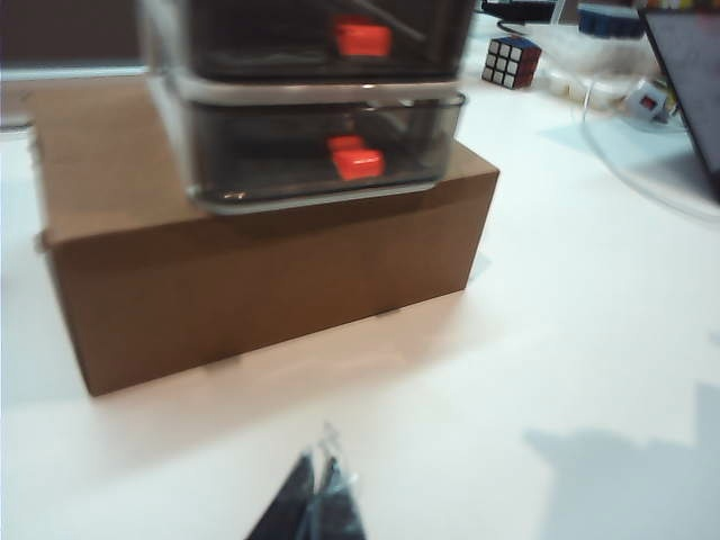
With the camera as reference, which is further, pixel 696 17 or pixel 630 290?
pixel 696 17

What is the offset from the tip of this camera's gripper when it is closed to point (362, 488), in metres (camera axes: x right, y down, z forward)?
(0.006, 0.063, 0.142)

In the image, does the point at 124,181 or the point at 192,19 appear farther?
the point at 124,181

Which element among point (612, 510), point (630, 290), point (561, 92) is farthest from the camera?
point (561, 92)

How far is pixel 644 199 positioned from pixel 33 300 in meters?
0.549

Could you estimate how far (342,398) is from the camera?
0.277 m

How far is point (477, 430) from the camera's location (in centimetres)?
27.0

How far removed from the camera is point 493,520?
23.0 cm

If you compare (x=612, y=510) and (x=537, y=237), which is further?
(x=537, y=237)

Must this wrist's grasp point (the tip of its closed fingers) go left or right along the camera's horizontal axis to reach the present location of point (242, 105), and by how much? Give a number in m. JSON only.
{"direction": "left", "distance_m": 0.042}

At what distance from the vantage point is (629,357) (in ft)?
1.084

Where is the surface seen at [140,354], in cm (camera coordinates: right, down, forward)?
(-11.4, 4.2, 25.6)

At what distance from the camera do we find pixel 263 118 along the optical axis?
21.6 cm

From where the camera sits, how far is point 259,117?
0.215 meters

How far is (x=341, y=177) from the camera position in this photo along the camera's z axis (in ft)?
0.817

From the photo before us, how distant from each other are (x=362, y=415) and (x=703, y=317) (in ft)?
0.890

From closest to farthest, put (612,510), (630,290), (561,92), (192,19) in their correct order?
(192,19)
(612,510)
(630,290)
(561,92)

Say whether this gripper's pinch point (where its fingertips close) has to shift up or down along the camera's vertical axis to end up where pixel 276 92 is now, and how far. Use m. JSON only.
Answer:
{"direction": "up", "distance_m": 0.112}

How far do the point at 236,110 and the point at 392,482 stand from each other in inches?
7.09

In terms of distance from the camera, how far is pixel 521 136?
0.652 metres

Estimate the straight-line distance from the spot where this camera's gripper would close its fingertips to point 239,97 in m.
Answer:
0.160

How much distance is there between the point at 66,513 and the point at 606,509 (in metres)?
0.239

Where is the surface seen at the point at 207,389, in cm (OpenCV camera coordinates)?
(-8.6, 6.3, 27.3)

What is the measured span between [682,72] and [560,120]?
18.6 cm

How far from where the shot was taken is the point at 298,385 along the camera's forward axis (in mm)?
282

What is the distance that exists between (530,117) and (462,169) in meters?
0.475

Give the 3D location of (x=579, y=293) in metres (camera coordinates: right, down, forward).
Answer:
(0.157, 0.016, 0.384)
